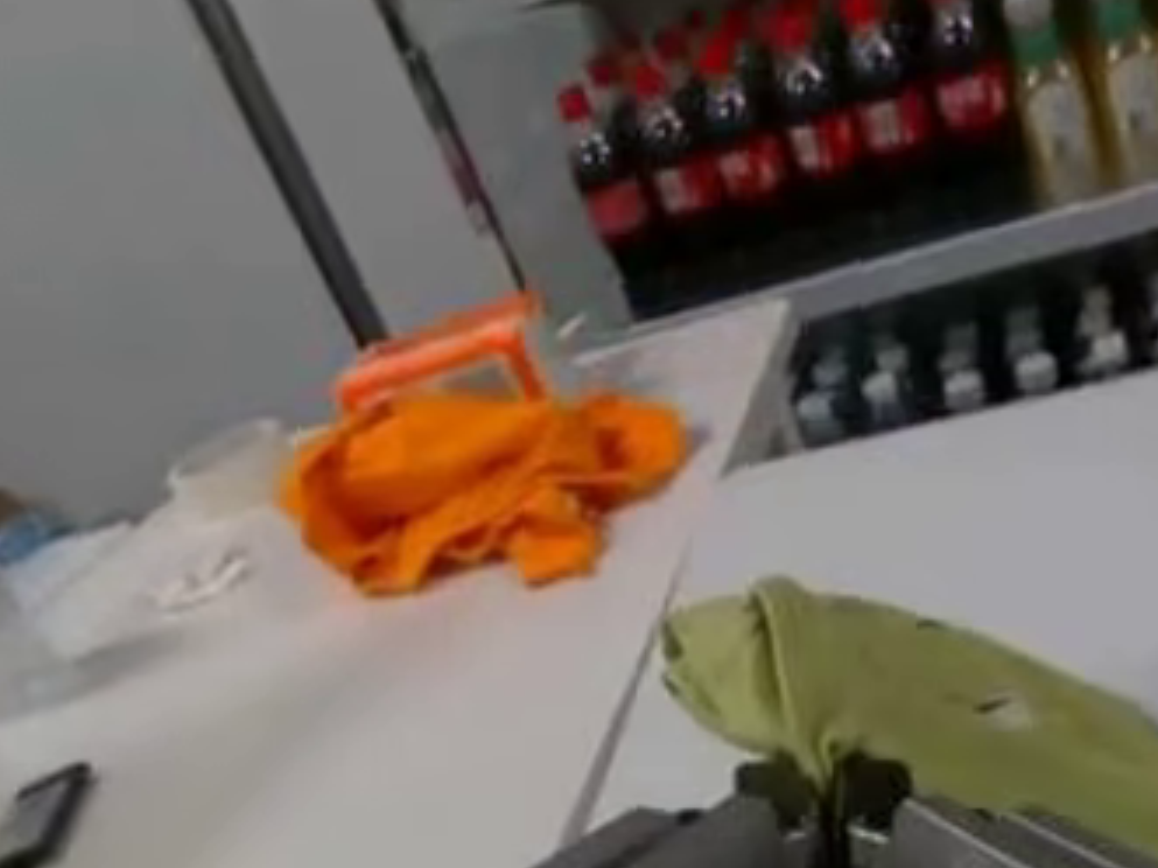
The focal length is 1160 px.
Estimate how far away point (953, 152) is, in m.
1.066
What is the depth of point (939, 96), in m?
1.042
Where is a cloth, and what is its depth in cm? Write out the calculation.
Position in the image: (449, 481)
Opposite edges: (285, 503), (665, 476)
Size in pixels = √((665 - 285)² + (503 - 476)²) = 381 px
Real size ≈ 23.6 cm
Distance = focal length × real size / size in pixels = 1160 × 23.6 / 381 = 71.9 cm
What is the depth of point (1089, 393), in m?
0.597
